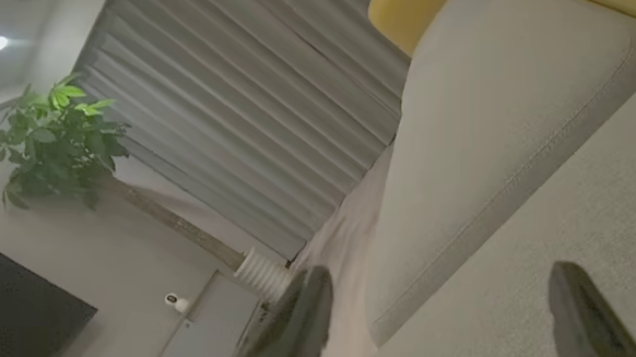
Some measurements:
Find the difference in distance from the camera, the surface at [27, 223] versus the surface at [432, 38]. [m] Roughly 1.24 metres farther from the camera.
